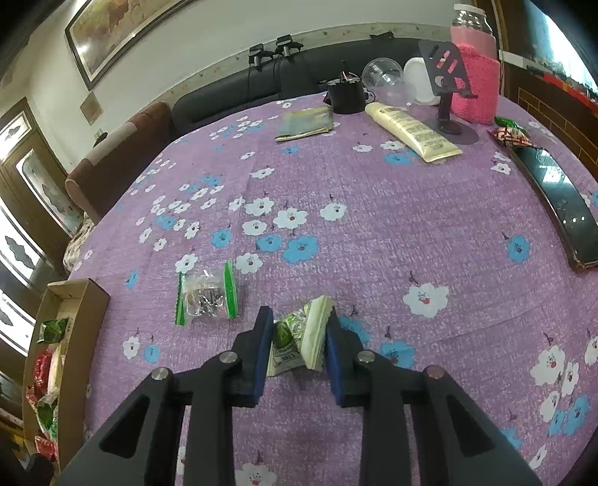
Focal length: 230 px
Can the camera see the foil pouch right now? Answer: yes
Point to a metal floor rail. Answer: no metal floor rail in this image
Depth to the cream tube, please. Answer: 19.7 centimetres
At what distance from the camera does the spot at pixel <249, 391> appear? Answer: 6.3 centimetres
Can you see the green-and-cream snack packet? Answer: yes
Can you estimate how far the spot at pixel <450, 231> is from the spot at pixel <334, 102>? Answer: 27.9 centimetres
Range to the purple flowered tablecloth at <374, 224>? Answer: 15.6 centimetres
